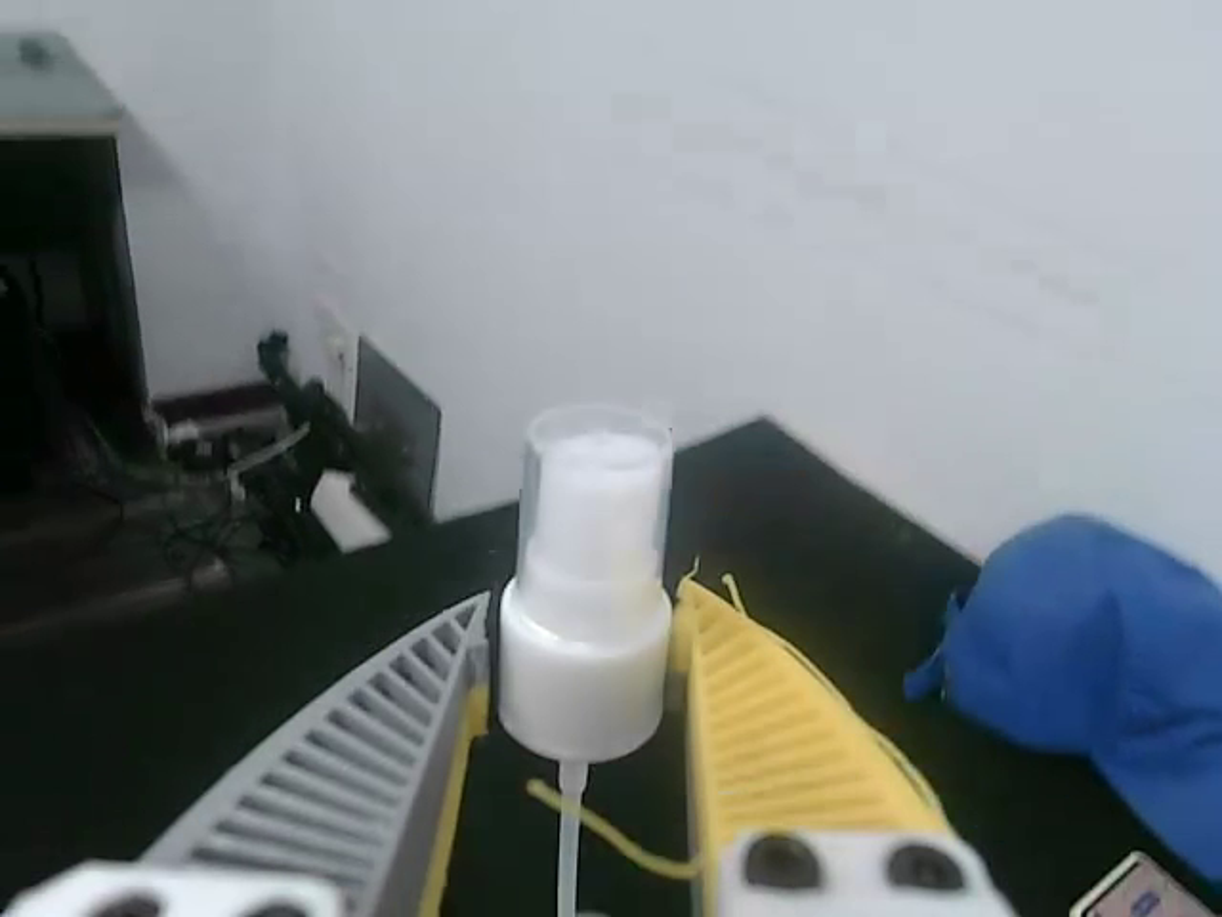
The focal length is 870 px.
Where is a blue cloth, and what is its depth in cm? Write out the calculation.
Pixel: (1098, 652)
Edge pixels: (1077, 754), (1190, 565)
Apparent span = √((1190 - 1077)² + (754 - 565)²) = 220 px
Real span ≈ 13.1 cm
Depth = focal length · real span / apparent span = 870 · 13.1 / 220 = 51.8 cm
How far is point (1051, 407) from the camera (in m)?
0.601
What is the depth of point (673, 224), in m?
0.858
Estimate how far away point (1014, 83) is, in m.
0.568
